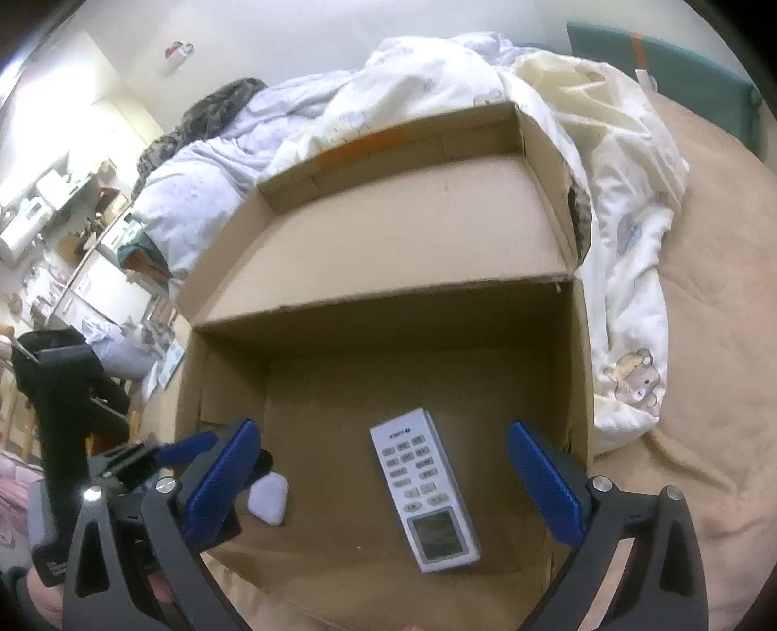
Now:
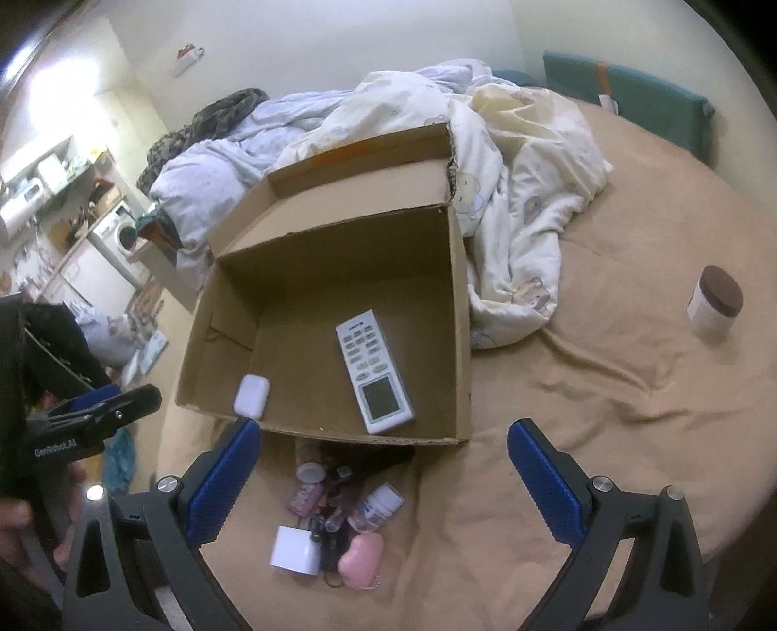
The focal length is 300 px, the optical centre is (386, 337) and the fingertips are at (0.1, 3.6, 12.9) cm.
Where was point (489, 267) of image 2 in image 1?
[591, 339]
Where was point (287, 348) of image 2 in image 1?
[306, 438]
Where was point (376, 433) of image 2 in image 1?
[432, 572]
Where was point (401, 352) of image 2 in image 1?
[466, 469]
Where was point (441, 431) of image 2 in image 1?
[511, 563]
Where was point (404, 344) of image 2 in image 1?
[469, 456]
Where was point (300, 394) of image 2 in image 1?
[329, 506]
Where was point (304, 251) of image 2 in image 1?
[328, 316]
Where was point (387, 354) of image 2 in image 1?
[446, 479]
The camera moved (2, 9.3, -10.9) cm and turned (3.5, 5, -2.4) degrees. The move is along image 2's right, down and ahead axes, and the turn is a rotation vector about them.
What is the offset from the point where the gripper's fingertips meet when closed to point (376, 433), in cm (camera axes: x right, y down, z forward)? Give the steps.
In image 1: (432, 572)
Lens distortion: too large to triangulate
Depth by eye ~ 26.6 cm
Right of the camera ~ -0.9 cm
Down from the camera ~ 8.9 cm
Offset = (right, down, depth) - fingertips = (-0.9, 8.9, 26.6) - (0.1, 3.6, 12.9) = (-1.0, 5.3, 13.7) cm
Would the fingertips close on that exact spot? no
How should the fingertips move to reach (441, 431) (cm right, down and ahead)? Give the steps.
In image 1: (511, 563)
Lens distortion: too large to triangulate
Depth by eye ~ 25.6 cm
Right of the camera ~ 4.9 cm
Down from the camera ~ 8.4 cm
Offset = (right, down, depth) - fingertips = (4.9, 8.4, 25.6) - (0.1, 3.6, 12.9) = (4.8, 4.8, 12.7) cm
Would the fingertips close on that exact spot? no
